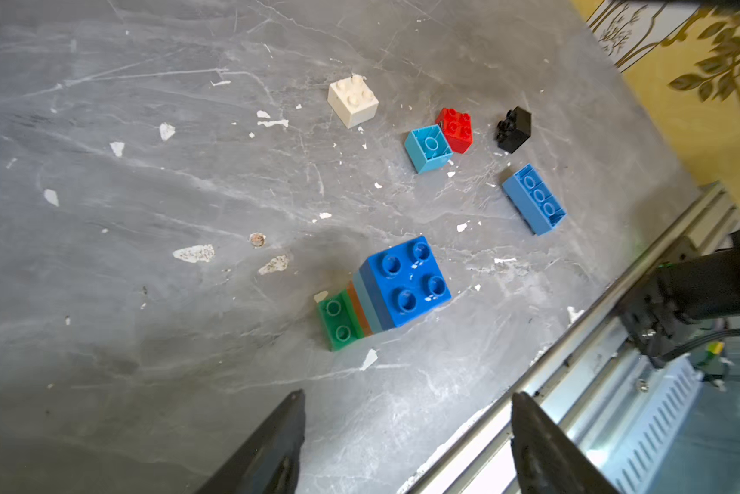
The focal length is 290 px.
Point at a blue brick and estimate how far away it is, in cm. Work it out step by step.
Location: (534, 201)
Edges: (519, 211), (549, 190)
Size in the image = √((549 − 519)² + (211 − 190)²) = 37 px
Actual size ≈ 4.0 cm
Distance from the camera = focal length × actual size / size in the image = 290 × 4.0 / 37 = 31.4 cm
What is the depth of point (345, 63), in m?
0.29
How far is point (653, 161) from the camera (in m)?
0.45
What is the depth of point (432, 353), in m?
0.22
